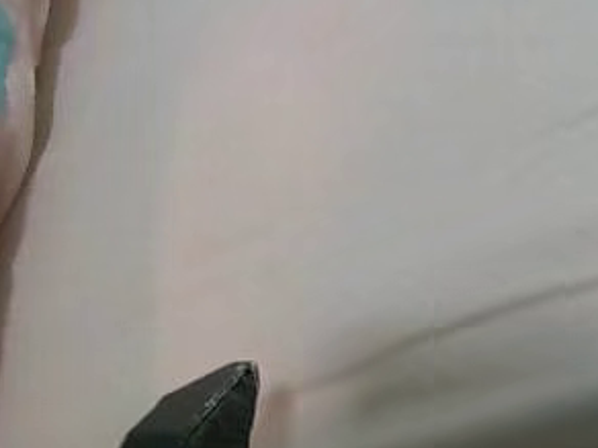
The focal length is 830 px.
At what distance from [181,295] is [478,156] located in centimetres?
7.5

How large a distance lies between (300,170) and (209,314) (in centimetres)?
3.3

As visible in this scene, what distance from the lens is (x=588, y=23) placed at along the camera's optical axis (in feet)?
0.38

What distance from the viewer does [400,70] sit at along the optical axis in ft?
0.47

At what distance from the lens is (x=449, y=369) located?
10.9 centimetres

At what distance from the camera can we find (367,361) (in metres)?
0.12

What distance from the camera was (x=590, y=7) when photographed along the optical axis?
0.12 meters

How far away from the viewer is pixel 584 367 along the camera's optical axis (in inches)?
3.83

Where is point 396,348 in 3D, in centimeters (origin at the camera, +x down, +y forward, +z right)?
(1.8, 11.5, 1.4)

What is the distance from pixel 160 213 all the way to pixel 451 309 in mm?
89

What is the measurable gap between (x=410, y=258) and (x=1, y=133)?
132mm

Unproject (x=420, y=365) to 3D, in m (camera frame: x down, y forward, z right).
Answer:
(0.020, 0.112, 0.017)

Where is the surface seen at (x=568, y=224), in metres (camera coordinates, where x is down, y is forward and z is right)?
(0.000, 0.104, 0.035)

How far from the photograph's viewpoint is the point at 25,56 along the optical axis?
0.743 ft

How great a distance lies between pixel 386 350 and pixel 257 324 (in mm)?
31

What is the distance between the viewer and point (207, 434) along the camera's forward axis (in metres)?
0.09

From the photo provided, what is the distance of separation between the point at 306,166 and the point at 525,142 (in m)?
0.05

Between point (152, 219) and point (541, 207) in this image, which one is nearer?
point (541, 207)

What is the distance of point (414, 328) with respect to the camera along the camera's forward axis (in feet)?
0.37
